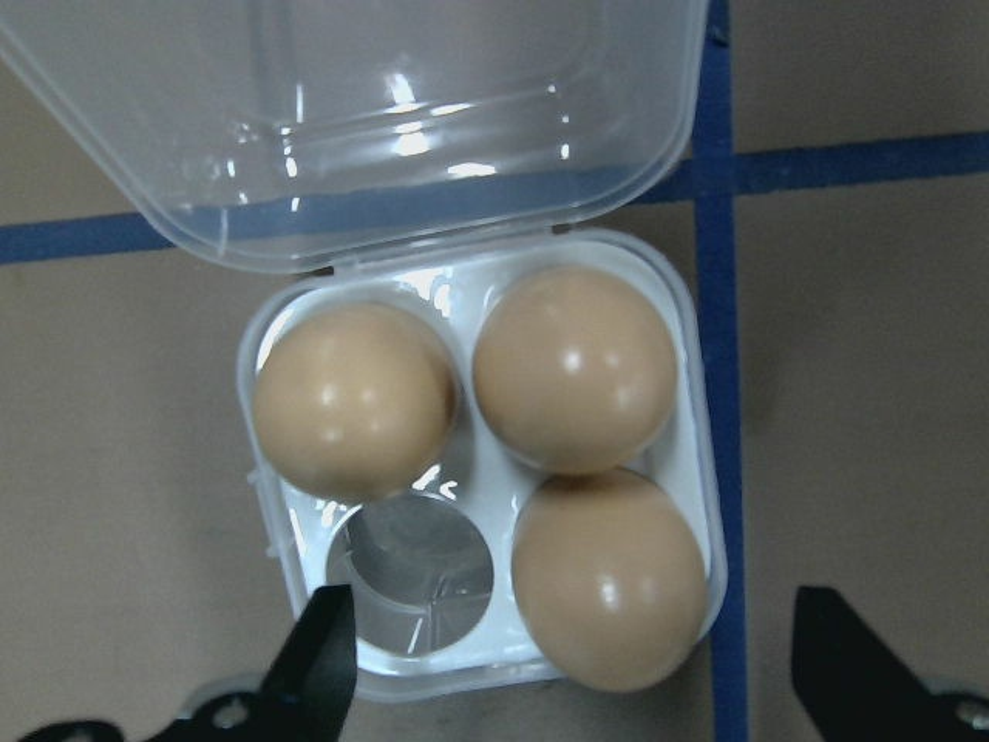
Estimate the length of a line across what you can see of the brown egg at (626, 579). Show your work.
Physical span ≈ 4.0 cm
Edges: (514, 594), (703, 569)
Apparent span = sqrt((703 - 514)^2 + (594 - 569)^2) = 191 px
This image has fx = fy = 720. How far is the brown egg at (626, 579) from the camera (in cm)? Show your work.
Distance = focal length * physical span / apparent span = 720 * 4.0 / 191 = 15.1 cm
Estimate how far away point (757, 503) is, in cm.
19.6
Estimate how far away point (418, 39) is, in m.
0.174
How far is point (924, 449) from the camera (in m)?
0.192
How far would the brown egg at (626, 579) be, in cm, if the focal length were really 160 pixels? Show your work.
Distance = focal length * physical span / apparent span = 160 * 4.0 / 191 = 3.4 cm
